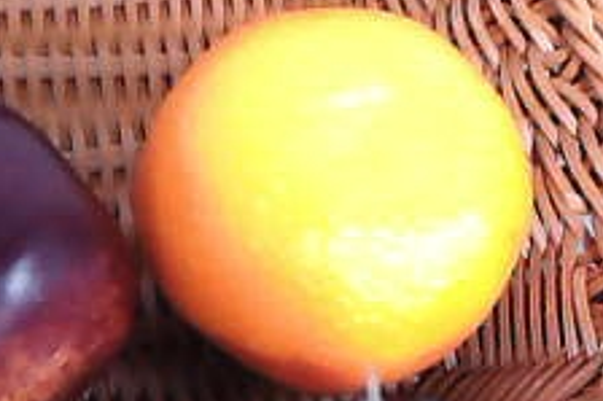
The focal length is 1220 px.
Can you estimate how wide the orange seen at <332, 184> actually is? Answer in a sentence. Edge to edge, the orange seen at <332, 184> spans 0.073m.
Depth reading at the orange seen at <332, 184>? Answer in a sentence. The orange seen at <332, 184> is at a depth of 0.217m.
